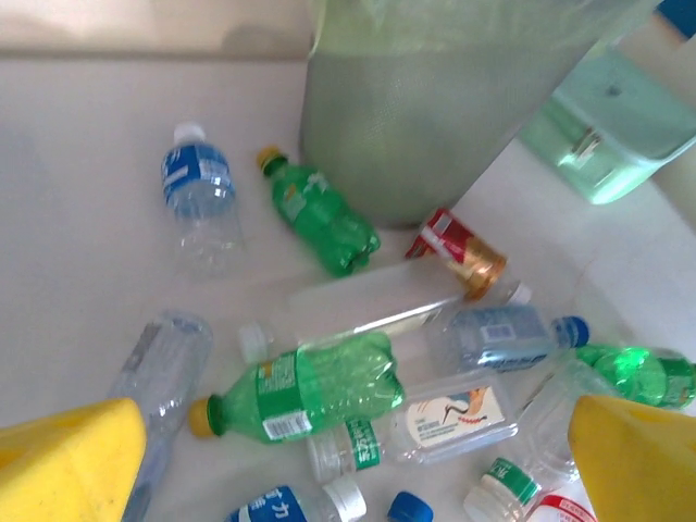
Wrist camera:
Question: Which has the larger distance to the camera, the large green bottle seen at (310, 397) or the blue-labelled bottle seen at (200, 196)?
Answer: the blue-labelled bottle

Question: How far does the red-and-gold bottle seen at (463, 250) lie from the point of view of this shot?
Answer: 42.2 cm

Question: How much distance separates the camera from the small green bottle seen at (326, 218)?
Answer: 40.9 cm

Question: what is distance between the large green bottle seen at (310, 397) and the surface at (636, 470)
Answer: 24.7 cm

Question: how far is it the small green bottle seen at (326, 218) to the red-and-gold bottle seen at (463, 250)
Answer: 13.9 cm

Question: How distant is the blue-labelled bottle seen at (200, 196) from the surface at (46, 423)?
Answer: 33.5 cm

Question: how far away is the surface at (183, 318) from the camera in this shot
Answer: 33.8 cm

